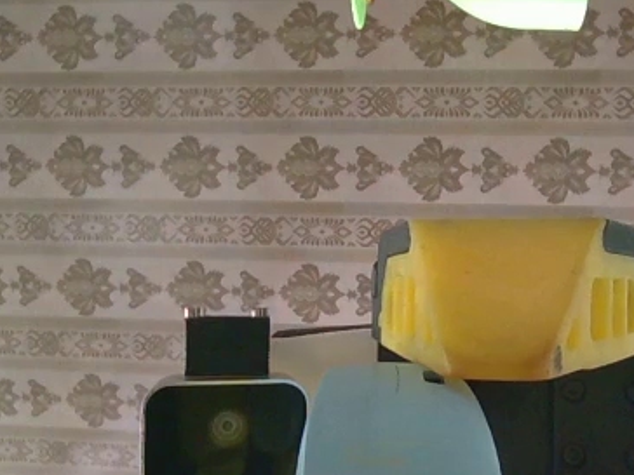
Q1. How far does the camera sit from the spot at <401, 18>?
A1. 72.6 centimetres

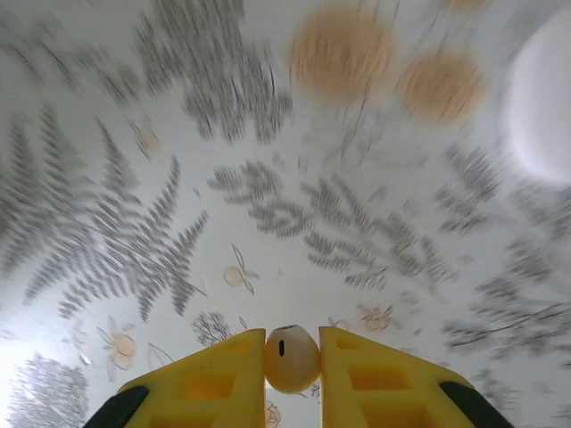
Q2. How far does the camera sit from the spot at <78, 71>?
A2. 16.5 centimetres

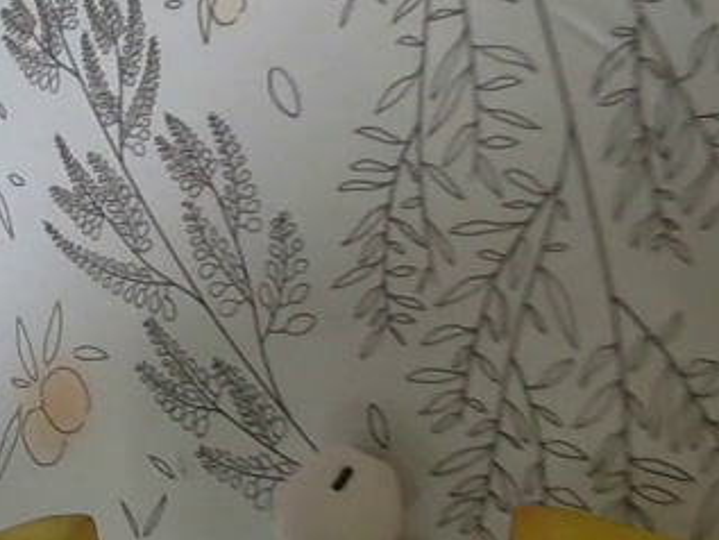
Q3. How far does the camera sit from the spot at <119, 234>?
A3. 13.6 centimetres

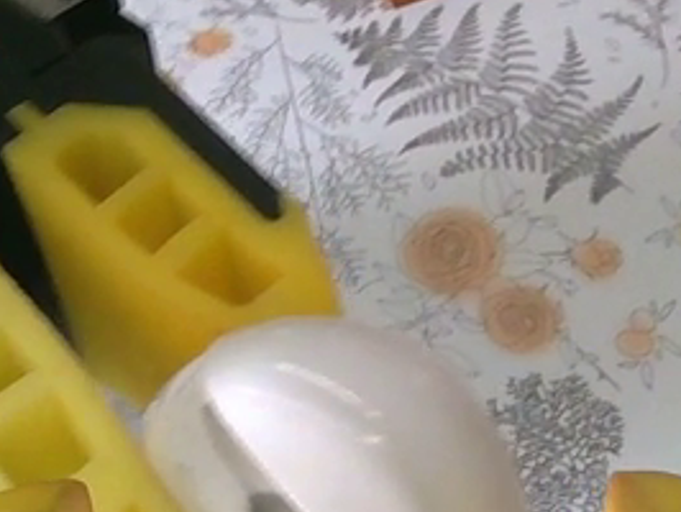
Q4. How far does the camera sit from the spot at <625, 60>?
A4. 44.5 centimetres

